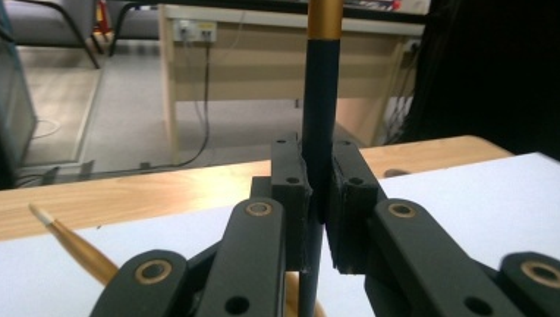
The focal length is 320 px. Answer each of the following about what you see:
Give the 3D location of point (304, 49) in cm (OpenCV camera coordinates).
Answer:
(11.8, -53.3, 154.8)

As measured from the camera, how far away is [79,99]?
219.5cm

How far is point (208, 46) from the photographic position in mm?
1354

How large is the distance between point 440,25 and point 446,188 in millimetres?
1172

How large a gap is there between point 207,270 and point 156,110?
89.84 inches

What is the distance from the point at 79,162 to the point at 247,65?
0.949 meters

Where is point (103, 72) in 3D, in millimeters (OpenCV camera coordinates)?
(-1547, -752, 2746)

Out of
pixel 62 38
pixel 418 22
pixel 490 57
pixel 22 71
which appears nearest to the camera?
pixel 490 57

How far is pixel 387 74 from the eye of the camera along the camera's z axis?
1.761 meters

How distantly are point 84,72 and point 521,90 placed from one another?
3.019 meters

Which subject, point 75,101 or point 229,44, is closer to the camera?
point 229,44

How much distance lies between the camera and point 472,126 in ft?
3.895

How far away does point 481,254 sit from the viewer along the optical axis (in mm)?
281

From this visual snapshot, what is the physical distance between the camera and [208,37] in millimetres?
1324

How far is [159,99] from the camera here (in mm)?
2359

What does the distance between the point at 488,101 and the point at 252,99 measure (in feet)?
3.253

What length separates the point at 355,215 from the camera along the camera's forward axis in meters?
0.080

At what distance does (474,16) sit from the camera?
1.181m

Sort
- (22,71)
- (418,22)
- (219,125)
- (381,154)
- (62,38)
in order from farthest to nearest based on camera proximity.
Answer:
(62,38) → (219,125) → (22,71) → (418,22) → (381,154)

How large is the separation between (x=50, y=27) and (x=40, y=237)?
308.4 centimetres

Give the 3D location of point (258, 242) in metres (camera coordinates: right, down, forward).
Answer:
(-0.004, 0.017, 0.063)

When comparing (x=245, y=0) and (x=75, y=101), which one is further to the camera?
(x=75, y=101)

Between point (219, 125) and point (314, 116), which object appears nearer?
point (314, 116)
